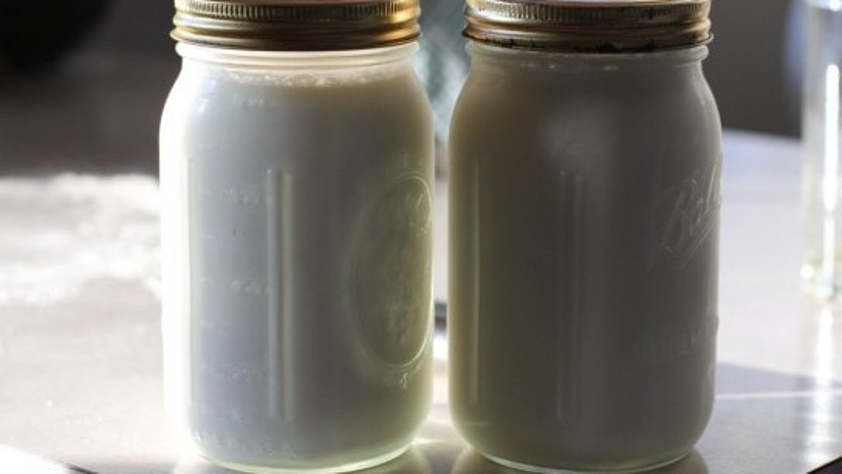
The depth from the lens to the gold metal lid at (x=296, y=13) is 35.6 in.
